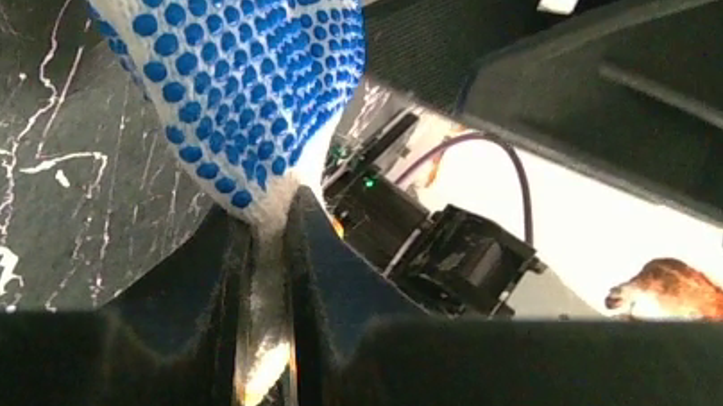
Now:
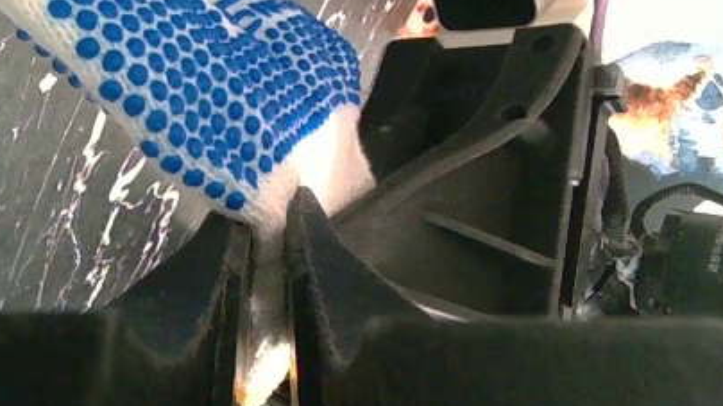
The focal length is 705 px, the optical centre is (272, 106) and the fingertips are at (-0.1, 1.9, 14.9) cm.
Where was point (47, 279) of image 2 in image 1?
[179, 187]
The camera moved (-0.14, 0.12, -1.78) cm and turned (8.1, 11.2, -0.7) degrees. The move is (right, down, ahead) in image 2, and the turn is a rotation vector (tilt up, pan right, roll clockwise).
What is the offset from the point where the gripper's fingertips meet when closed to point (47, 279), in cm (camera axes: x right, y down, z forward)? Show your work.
Same point in image 1: (179, 187)
Lens distortion: small, but the shift is too small to rely on once the turn is undone
Depth by eye ≈ 28.7 cm
Right of the camera = (x - centre x) × depth / focal length = (47 - 272) × 28.7 / 705 = -9.2 cm
Down from the camera = (y - centre y) × depth / focal length = (279 - 106) × 28.7 / 705 = 7.0 cm
From the fingertips = (right, down, depth) - fingertips = (-9.2, 7.0, 28.7) - (-0.1, 1.9, 14.9) = (-9.1, 5.1, 13.8) cm
Between the fingers? no
